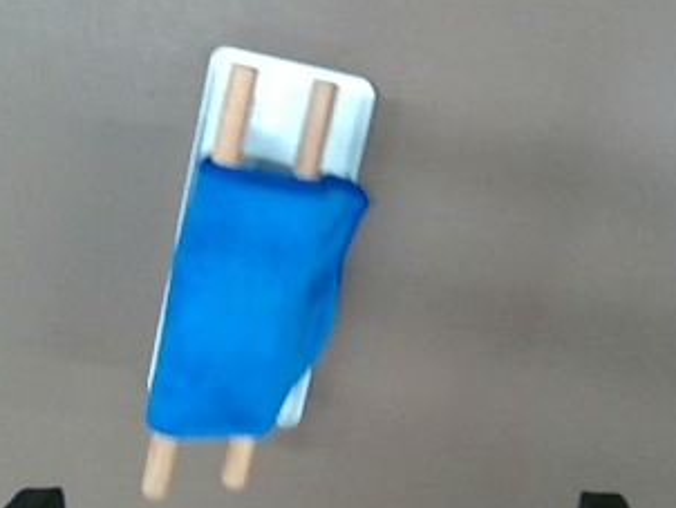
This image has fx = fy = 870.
What's the z-distance of the spot at pixel 52,202 from the camera (mm)? Leave out the unit. Answer: 582
Does the spot at pixel 79,397 appear closer to the camera than the towel located at 249,298 in this picture? True or false? Answer: False.
what is distance of the spot at pixel 551,419 to the camera
In mm, please. Leave out the unit. Answer: 610
How far is the spot at pixel 404,88 located from the towel located at 249,298 (mm)? Leave out the unit. Answer: 187
Say whether the spot at pixel 511,14 is located less than 1400 mm from the camera that shot this. True or false? Answer: True.
What's the length of the vector from the spot at pixel 399,316 to the spot at pixel 79,397 (mm)? Leave out the unit. Answer: 228
